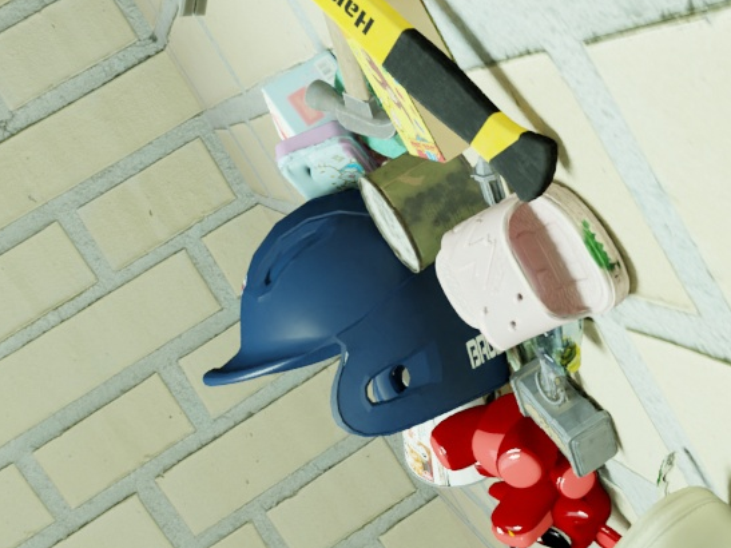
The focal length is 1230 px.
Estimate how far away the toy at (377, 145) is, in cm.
108.9
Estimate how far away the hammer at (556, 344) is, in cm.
96.6
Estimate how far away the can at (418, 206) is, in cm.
98.9
